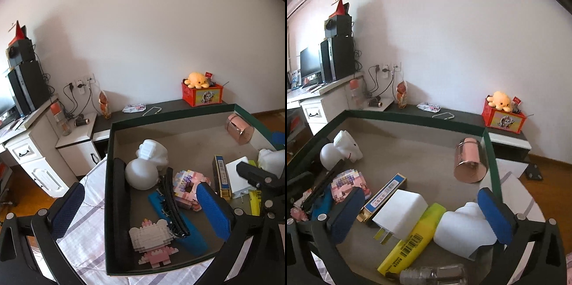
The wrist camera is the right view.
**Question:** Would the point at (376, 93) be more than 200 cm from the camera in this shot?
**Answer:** No

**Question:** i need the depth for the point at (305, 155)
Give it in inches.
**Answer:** 5.7 in

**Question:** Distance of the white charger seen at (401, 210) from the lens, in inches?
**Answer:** 4.6 in

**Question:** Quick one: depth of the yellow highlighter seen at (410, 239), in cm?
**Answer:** 10.7 cm

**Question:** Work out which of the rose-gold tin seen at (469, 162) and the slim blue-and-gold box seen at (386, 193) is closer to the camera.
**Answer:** The slim blue-and-gold box

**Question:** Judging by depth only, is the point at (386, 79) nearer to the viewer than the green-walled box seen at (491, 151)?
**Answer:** No

